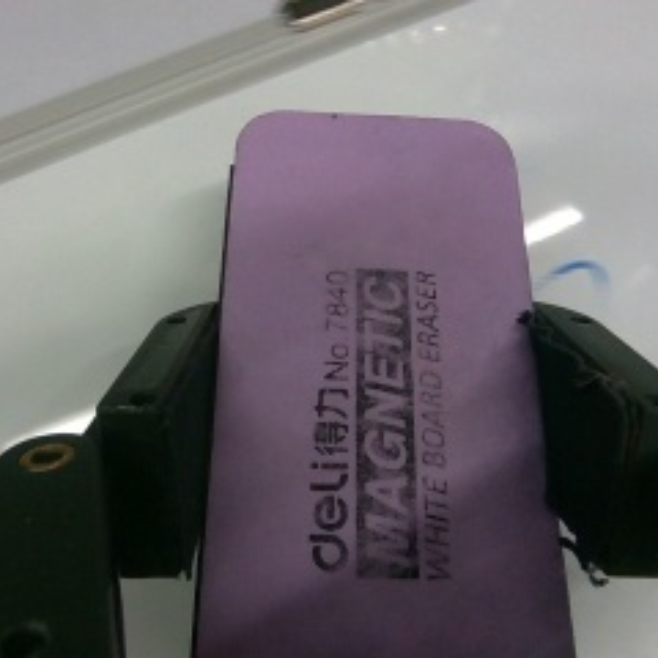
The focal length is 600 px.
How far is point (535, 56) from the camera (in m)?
0.150
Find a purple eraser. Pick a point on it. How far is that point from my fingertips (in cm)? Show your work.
Where the fingertips would meet: pixel (366, 369), depth ~ 11.4 cm
Purple eraser: pixel (382, 555), depth ~ 7.6 cm
Ahead = object depth - fingertip depth = 7.6 - 11.4 = -3.8 cm
Right of the fingertips ~ -0.1 cm
Down from the fingertips ~ 2.1 cm
Straight-line distance = sqrt(ahead**2 + right**2 + down**2) = sqrt((-3.8)**2 + (-0.1)**2 + 2.1**2) = 4.3 cm
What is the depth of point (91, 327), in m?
0.130
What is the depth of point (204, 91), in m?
0.150
